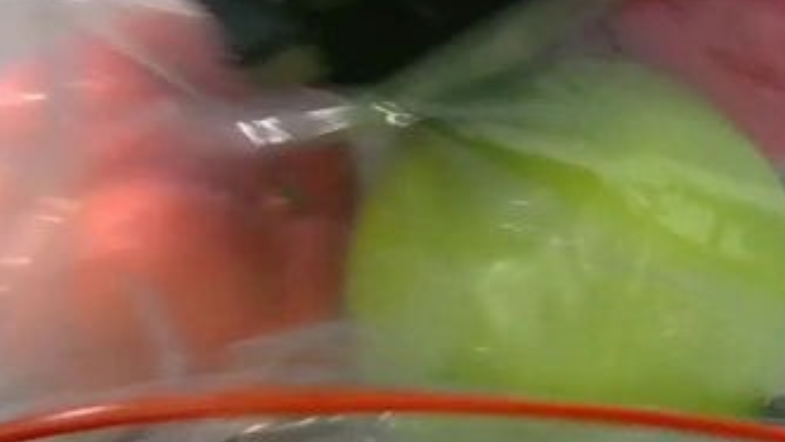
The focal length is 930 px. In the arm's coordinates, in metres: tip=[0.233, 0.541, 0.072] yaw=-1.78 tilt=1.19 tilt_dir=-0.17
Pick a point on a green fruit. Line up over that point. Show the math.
Green fruit: at (580, 237)
Spot straight below the gripper: (493, 420)
Error right in the image ≈ 0.014 m
Error up in the image ≈ 0.026 m
Image right, in the arm's axes = (cos(yaw), sin(yaw)) = (cos(-1.78), sin(-1.78)) = (-0.208, -0.978)
Image up, in the arm's axes = (-sin(yaw), cos(yaw)) = (0.978, -0.208)
Move = error right × image right + error up × image up = 0.014 × (-0.208, -0.978) + 0.026 × (0.978, -0.208) = (0.023, -0.019) m
Goal = tip + move = (0.233, 0.541) + (0.023, -0.019) = (0.256, 0.522) m
Distance to move = √(0.023² + (-0.019)²) = 0.030 m
Already lined up (within 0.02 m)? 0.030 ≥ 0.02, so no
